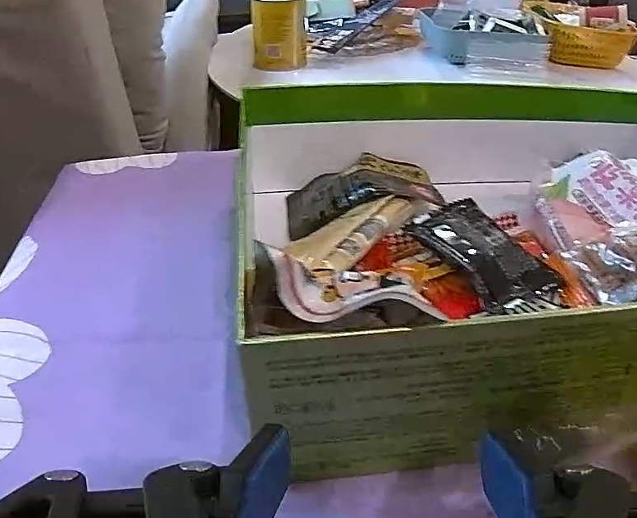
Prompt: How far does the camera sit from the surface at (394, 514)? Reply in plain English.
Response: I'd say 19.4 cm.

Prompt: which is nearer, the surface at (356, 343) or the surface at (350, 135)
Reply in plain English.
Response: The nearer one is the surface at (356, 343).

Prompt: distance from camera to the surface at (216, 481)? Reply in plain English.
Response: It's roughly 10.1 cm from the lens.

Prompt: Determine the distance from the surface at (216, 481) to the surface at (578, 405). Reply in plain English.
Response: Approximately 14.8 cm.

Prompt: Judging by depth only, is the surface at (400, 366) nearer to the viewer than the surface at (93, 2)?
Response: Yep.

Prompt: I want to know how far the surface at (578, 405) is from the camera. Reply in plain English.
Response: Close to 20.0 cm.

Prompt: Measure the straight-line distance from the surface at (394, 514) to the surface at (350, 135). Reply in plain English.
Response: Looks like 22.6 cm.

